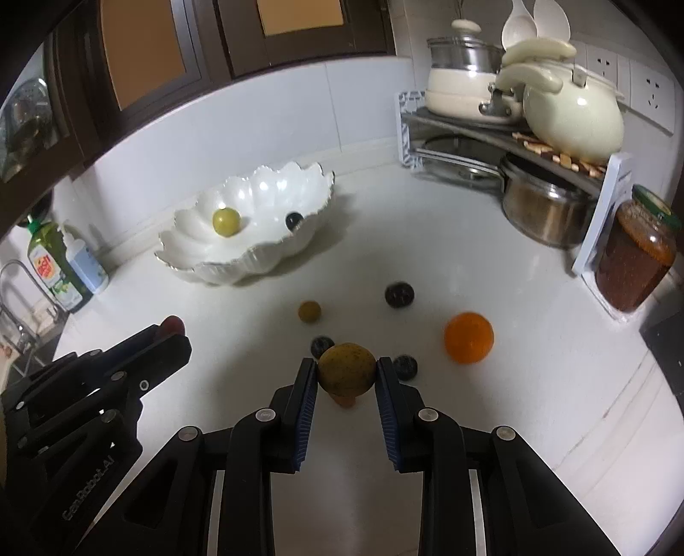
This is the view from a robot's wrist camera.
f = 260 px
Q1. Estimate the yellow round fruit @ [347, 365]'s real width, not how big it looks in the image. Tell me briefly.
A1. Around 2.5 centimetres across.

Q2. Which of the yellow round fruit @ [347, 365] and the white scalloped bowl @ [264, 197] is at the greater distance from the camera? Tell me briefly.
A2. The white scalloped bowl is farther.

